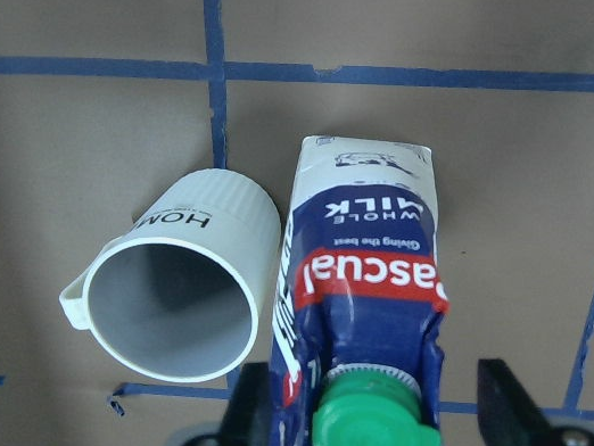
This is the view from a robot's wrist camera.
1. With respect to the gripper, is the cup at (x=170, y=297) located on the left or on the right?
From what I can see, left.
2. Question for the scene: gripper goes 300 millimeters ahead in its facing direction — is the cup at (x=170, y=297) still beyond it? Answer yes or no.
No.
